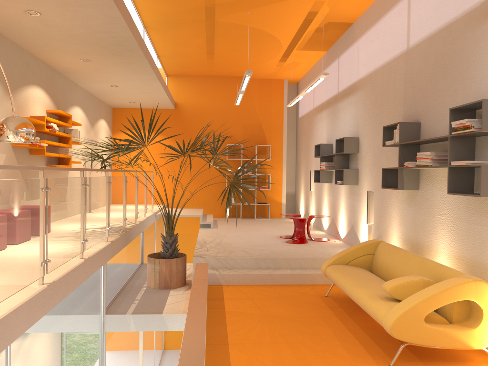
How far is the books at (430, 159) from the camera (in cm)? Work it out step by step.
Endpoints: (415, 159), (447, 158)
Actual size ≈ 32.1 cm
Size in the image = √((447 − 415)² + (159 − 158)²) = 32 px
Focal length ≈ 420 px
Depth = focal length × actual size ÷ size in the image = 420 × 32.1 ÷ 32 = 421.3 cm
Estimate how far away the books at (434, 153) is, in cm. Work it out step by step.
Endpoints: (417, 153), (448, 153)
Actual size ≈ 31.5 cm
Size in the image = 448 − 417 = 31 px
Depth = focal length × actual size ÷ size in the image = 420 × 31.5 ÷ 31 = 426.8 cm
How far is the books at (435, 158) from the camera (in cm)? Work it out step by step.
Endpoints: (416, 158), (447, 156)
Actual size ≈ 32.0 cm
Size in the image = √((447 − 416)² + (158 − 156)²) = 31 px
Depth = focal length × actual size ÷ size in the image = 420 × 32.0 ÷ 31 = 433.5 cm
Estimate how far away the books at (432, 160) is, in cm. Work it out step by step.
Endpoints: (417, 160), (447, 160)
Actual size ≈ 31.5 cm
Size in the image = 447 − 417 = 30 px
Depth = focal length × actual size ÷ size in the image = 420 × 31.5 ÷ 30 = 441.0 cm
